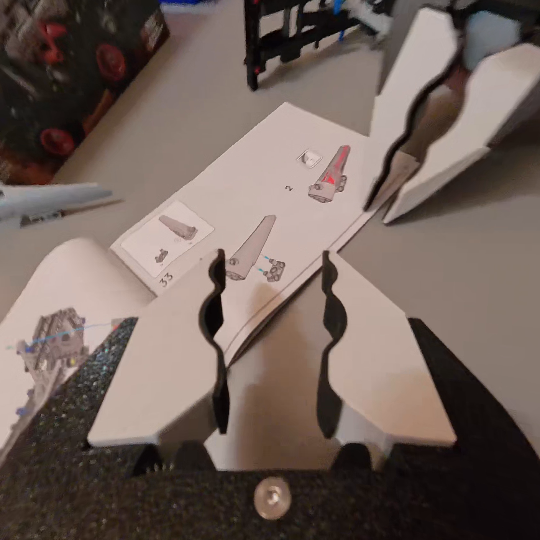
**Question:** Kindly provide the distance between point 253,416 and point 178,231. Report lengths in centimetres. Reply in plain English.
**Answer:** In the real scene, point 253,416 and point 178,231 are separated by 13.7 cm, point to point.

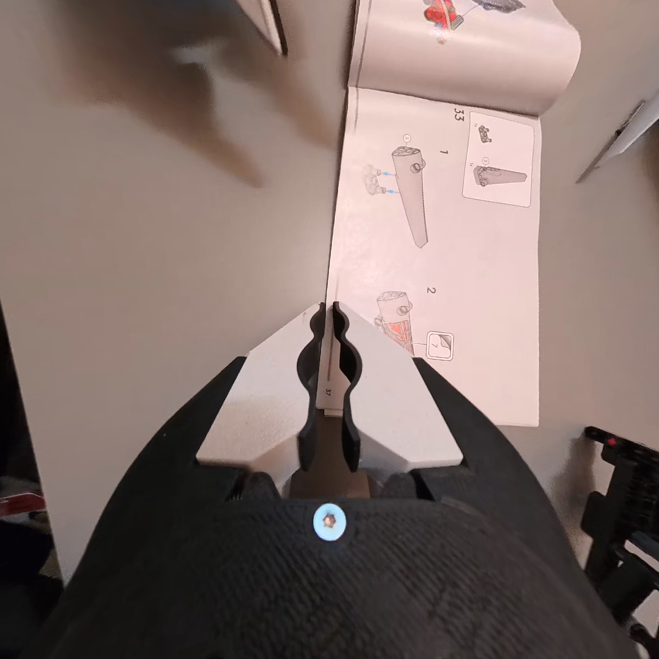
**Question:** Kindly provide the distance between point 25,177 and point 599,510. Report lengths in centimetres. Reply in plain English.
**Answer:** In the real scene, point 25,177 and point 599,510 are separated by 34.6 cm, point to point.

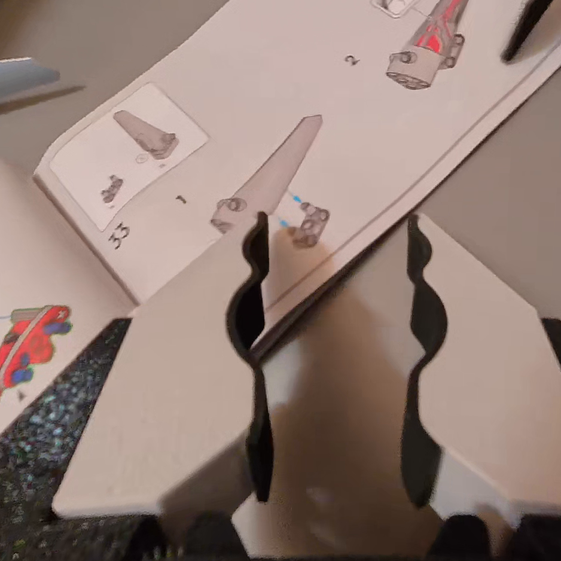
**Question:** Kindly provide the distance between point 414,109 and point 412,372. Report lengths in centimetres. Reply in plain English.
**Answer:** In the real scene, point 414,109 and point 412,372 are separated by 9.5 cm, point to point.

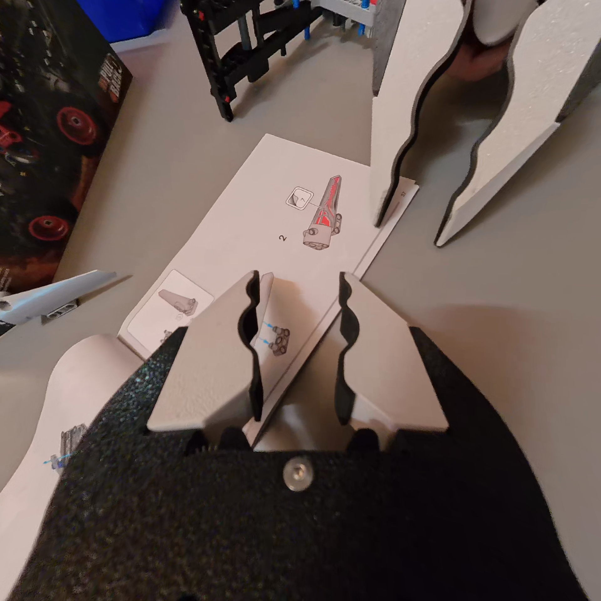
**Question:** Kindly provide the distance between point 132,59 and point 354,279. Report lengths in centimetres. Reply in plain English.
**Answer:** In the real scene, point 132,59 and point 354,279 are separated by 37.4 cm, point to point.

